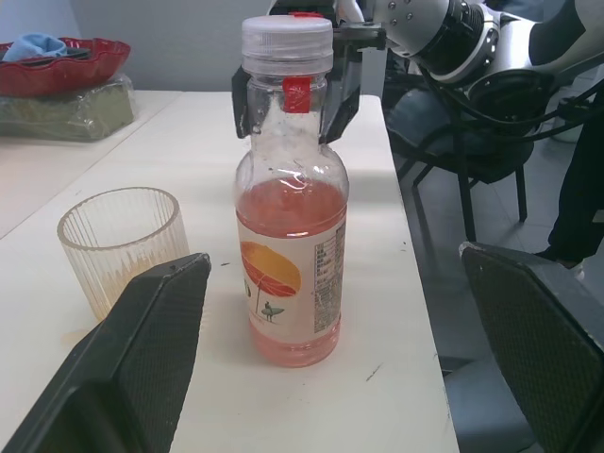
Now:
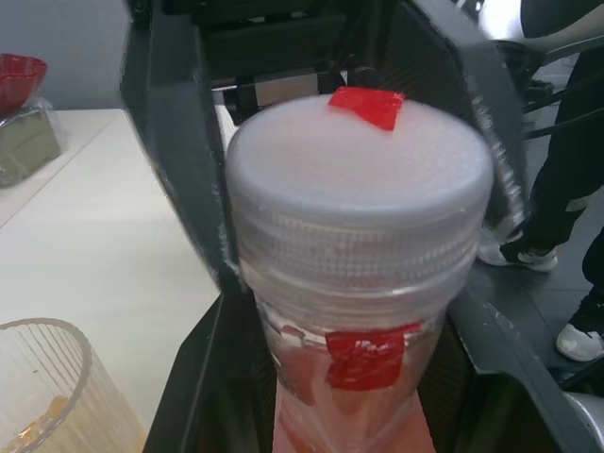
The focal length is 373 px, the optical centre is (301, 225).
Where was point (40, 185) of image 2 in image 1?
[118, 141]
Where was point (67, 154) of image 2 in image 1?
[138, 121]
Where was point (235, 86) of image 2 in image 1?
hidden
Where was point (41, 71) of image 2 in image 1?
[127, 51]
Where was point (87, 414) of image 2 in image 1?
[174, 237]
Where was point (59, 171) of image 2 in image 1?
[133, 132]
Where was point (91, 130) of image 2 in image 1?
[157, 105]
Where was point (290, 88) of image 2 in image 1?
hidden
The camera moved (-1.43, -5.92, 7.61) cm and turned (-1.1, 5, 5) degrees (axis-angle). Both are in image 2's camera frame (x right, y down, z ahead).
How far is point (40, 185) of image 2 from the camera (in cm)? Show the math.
In image 1: (118, 141)
Lens distortion: small
Without the rotation = (118, 141) rotated by (1.1, -5, -5) degrees = (67, 148)
Shift in y = 148 - 185 = -37 px
Pixels from centre = 148 - 225 = -77 px
Depth = (focal length * move down - pixels from centre * move ahead) / shift = (373 * (-5.92) - (-77) * 7.61) / (-37) = (-2208.16 - (-585.97)) / (-37) = -1622.19 / (-37) = 43.8 cm
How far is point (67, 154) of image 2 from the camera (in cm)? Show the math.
In image 1: (138, 121)
Lens distortion: small
Without the rotation = (138, 121) rotated by (1.1, -5, -5) degrees = (87, 125)
Shift in y = 125 - 154 = -29 px
Pixels from centre = 125 - 225 = -100 px
Depth = (focal length * move down - pixels from centre * move ahead) / shift = (373 * (-5.92) - (-100) * 7.61) / (-29) = (-2208.16 - (-761)) / (-29) = -1447.16 / (-29) = 49.9 cm
